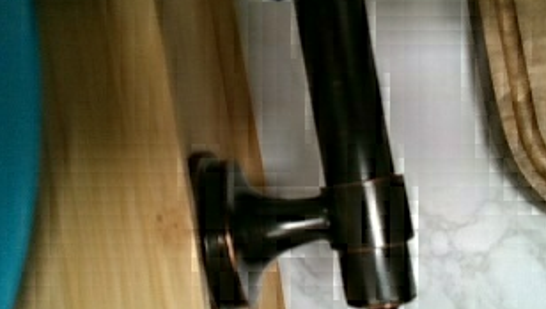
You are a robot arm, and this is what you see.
If I'm looking through this camera, how far away is pixel (x=514, y=229)? No need to be exact.
23cm
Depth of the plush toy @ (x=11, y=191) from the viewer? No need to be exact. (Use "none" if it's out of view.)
none
